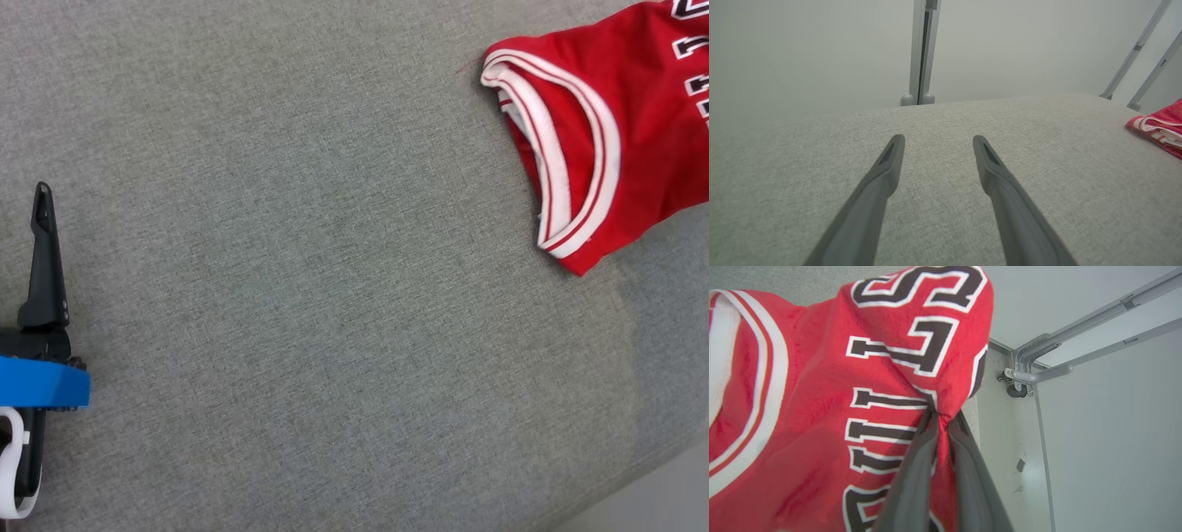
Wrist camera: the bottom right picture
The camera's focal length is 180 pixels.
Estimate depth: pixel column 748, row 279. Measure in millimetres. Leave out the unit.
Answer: 145
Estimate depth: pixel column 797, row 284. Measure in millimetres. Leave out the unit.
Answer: 169
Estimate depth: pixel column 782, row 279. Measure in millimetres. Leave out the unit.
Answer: 162
